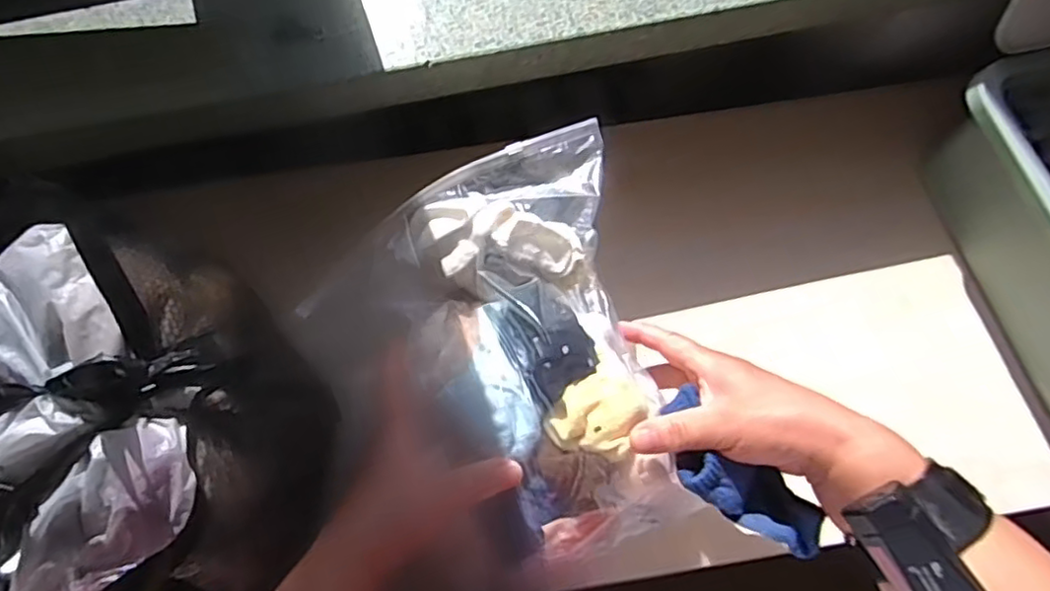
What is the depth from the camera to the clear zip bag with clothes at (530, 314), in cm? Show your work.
Edge pixels: (474, 161), (635, 535)
Actual size parallel to the image plane ~ 28.3 cm
Size in pixels = sqrt((635 - 474)**2 + (535 - 161)**2) = 407 px
Focal length ~ 630 px
Distance = focal length * actual size / size in pixels = 630 * 28.3 / 407 = 43.8 cm
